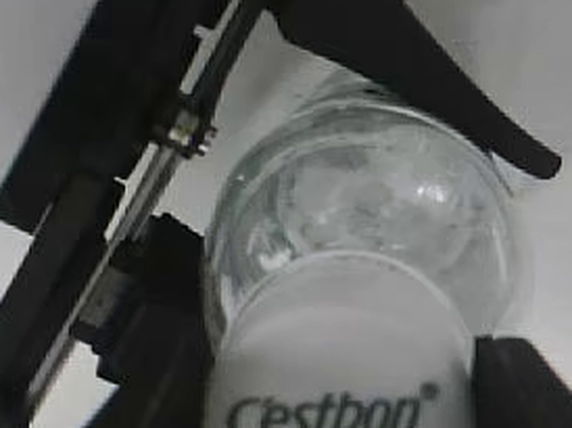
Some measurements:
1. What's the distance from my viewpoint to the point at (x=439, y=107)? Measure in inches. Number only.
7.9
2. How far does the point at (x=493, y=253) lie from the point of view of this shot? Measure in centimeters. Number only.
17.4
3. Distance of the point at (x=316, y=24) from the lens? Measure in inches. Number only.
7.6
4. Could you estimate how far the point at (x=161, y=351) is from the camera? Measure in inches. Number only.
4.5
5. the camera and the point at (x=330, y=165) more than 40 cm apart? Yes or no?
no
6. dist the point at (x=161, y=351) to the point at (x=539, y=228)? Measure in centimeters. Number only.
18.4
